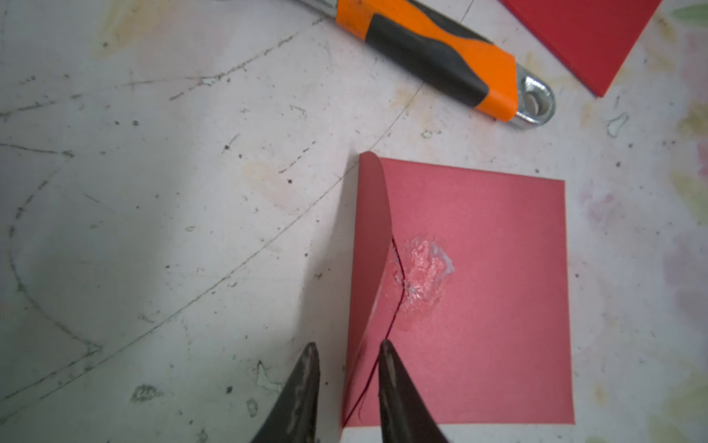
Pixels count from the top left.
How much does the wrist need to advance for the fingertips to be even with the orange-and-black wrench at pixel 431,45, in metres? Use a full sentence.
Depth-wise, along the approach, the orange-and-black wrench at pixel 431,45 lies in front of the fingers by 0.069m.
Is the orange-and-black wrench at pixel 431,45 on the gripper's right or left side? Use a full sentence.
Measured against the claw, the orange-and-black wrench at pixel 431,45 lies right.
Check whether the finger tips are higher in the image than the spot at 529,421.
Yes.
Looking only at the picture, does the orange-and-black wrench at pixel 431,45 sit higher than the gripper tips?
Yes.
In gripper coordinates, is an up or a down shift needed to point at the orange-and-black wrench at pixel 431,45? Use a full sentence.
To aim directly at the orange-and-black wrench at pixel 431,45, the end effector must shift, in its own frame, up.
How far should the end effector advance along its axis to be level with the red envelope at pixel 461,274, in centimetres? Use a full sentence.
Measured along the approach axis, the fingertips are short of the red envelope at pixel 461,274 by 3.0cm.
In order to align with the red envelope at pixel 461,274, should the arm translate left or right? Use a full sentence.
To reach the red envelope at pixel 461,274, the hand has to go right.
